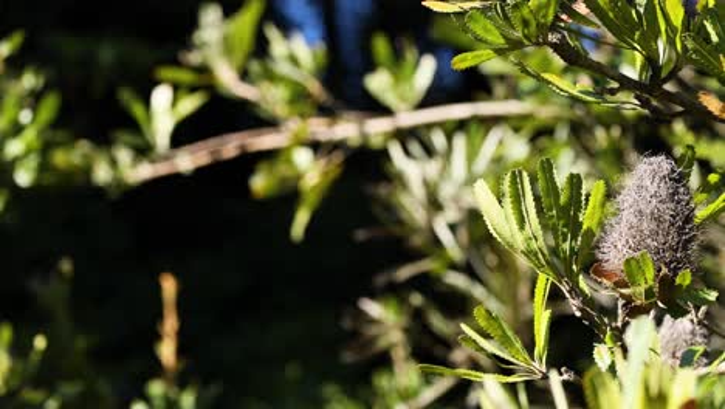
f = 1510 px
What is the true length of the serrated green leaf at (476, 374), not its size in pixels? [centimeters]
9.5 cm
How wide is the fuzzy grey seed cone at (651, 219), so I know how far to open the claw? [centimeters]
6.5 cm
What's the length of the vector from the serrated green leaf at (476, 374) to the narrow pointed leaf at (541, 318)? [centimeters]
6.8 cm
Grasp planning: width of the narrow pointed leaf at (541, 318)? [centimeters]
1.4 cm
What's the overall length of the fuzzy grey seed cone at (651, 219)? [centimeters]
9.8 cm
